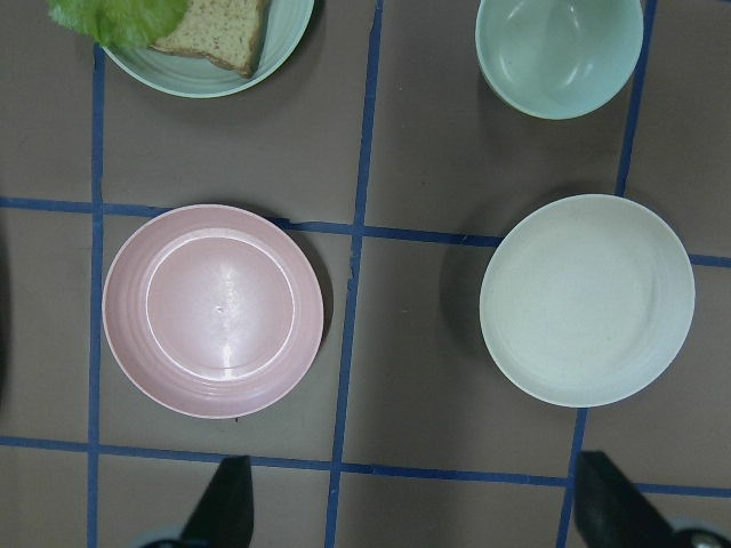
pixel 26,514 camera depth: 542 millimetres
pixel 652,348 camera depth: 507 millimetres
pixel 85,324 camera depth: 513 millimetres
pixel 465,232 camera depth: 504 millimetres
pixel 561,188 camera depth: 499 millimetres
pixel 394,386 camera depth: 528 millimetres
